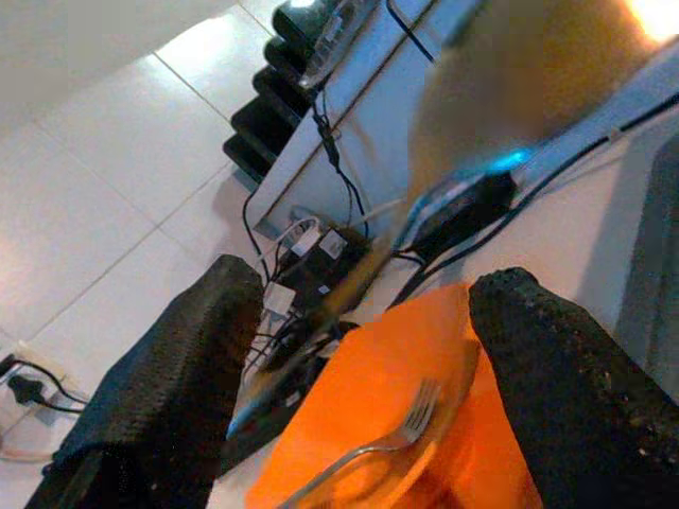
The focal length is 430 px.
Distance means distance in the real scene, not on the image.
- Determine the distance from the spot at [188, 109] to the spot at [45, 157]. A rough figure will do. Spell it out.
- Twenty-seven centimetres.
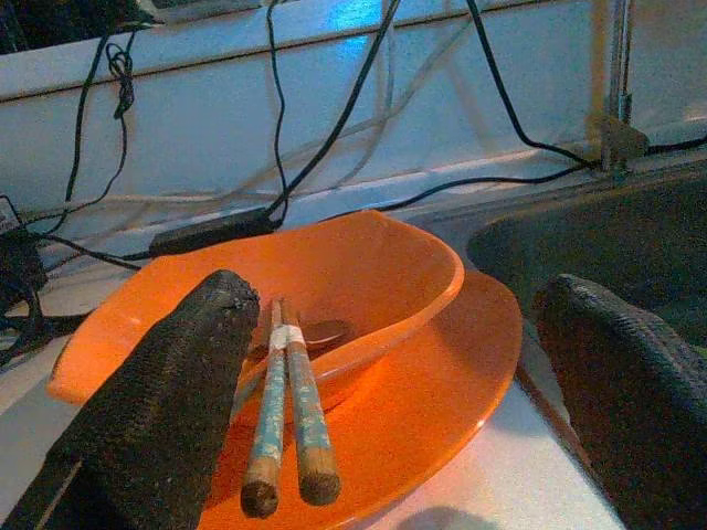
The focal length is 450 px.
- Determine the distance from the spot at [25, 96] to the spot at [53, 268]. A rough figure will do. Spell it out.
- Nineteen centimetres.
